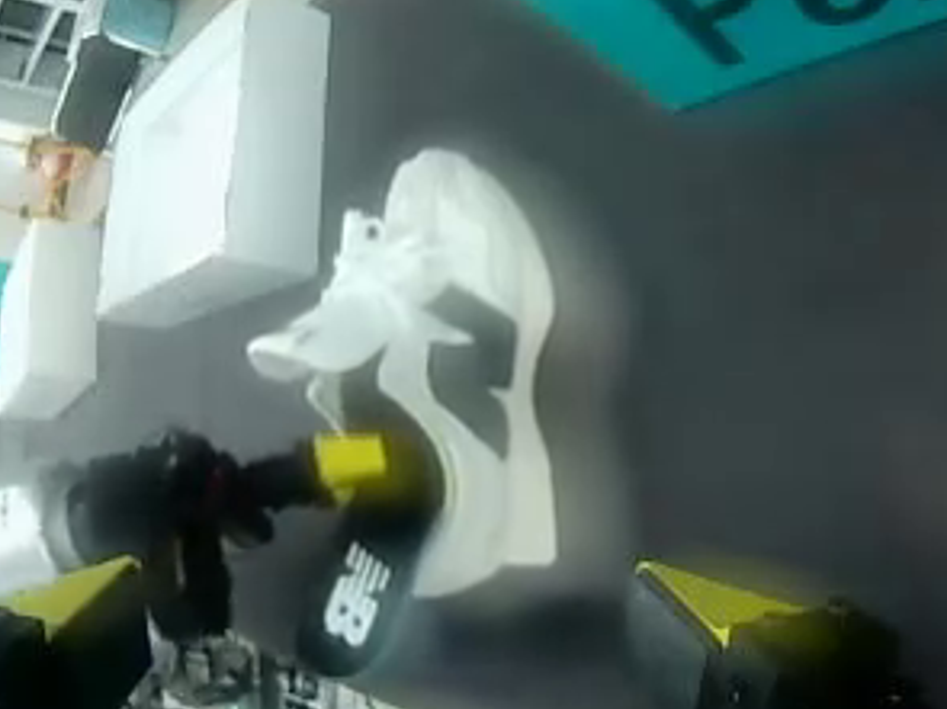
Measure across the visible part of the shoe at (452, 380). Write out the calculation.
Real size ~ 22.5 cm
Endpoints: (345, 228), (555, 524)
Apparent size = sqrt((555 - 345)**2 + (524 - 228)**2) = 363 px
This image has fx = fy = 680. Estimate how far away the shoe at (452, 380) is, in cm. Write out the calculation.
Distance = focal length * real size / apparent size = 680 * 22.5 / 363 = 42.1 cm
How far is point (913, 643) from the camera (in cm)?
22.2
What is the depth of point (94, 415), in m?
1.130
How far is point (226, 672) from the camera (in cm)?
196.0
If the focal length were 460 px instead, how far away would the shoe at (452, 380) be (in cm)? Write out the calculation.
Distance = focal length * real size / apparent size = 460 * 22.5 / 363 = 28.5 cm
